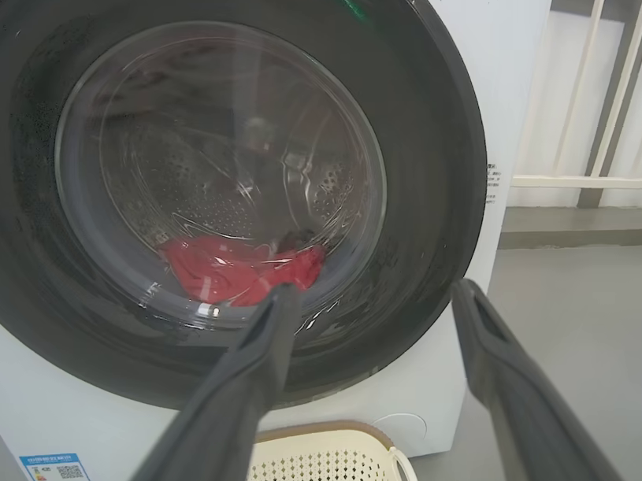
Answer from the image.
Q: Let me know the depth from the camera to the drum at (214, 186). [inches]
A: 18 in
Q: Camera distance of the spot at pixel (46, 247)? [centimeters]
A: 39 cm
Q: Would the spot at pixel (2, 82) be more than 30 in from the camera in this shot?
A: no
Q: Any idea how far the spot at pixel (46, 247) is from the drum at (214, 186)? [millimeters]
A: 164 mm
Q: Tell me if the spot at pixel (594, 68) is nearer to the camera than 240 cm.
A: yes
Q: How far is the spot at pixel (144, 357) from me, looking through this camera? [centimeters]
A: 43 cm
